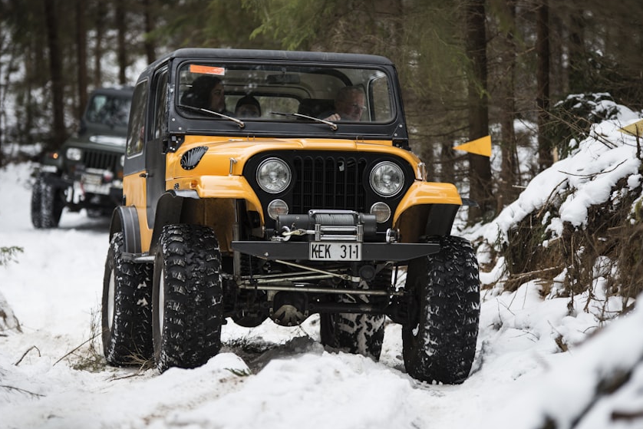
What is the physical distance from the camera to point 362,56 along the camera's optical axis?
43.4ft

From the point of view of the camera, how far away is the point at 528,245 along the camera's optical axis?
48.7 feet

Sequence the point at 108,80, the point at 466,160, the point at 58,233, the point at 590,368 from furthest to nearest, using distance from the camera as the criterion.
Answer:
the point at 108,80 → the point at 58,233 → the point at 466,160 → the point at 590,368

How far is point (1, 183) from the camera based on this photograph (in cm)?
4690

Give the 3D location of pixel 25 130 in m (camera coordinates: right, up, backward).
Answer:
(-9.42, 2.66, -57.81)

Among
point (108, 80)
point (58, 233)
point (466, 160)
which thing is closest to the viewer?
point (466, 160)

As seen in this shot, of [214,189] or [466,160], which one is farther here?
[466,160]

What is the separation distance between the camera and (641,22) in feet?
30.3

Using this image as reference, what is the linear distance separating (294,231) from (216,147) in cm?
117

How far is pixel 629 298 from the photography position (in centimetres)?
1068

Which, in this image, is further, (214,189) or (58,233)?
(58,233)

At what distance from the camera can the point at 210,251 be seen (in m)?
10.6

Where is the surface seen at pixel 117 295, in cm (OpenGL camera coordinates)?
(-147, -58, -1307)

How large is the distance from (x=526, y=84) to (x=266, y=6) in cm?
379

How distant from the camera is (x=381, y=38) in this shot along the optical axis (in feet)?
66.8

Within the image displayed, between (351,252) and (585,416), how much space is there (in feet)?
17.1

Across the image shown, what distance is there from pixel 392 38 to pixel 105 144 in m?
11.1

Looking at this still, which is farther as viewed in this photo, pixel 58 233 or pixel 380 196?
pixel 58 233

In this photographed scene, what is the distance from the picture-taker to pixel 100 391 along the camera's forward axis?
10.1 metres

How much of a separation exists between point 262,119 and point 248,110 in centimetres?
16

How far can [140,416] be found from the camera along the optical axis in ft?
25.9

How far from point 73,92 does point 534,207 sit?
4831 centimetres

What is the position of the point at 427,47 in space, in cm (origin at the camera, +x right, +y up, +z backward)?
(111, 174, -1895)
